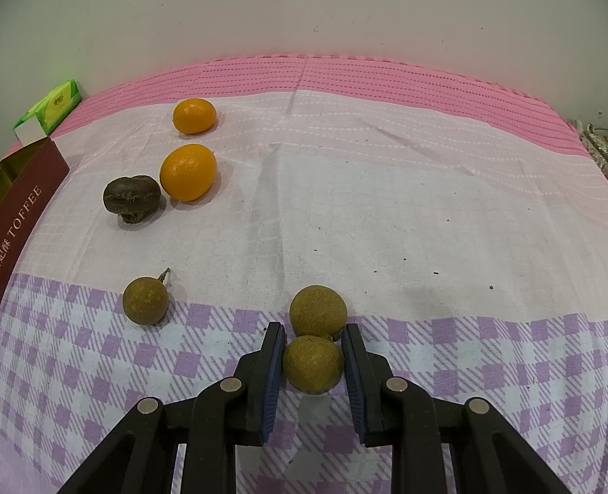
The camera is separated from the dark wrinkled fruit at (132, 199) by 148 millimetres.
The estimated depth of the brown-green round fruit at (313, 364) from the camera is 98 millimetres.
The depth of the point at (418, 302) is 134 millimetres.
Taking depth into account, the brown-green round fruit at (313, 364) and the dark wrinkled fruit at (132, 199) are 143 millimetres apart.
